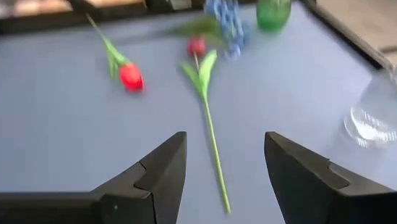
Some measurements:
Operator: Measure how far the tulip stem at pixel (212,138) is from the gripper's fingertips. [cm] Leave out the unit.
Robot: 22.5
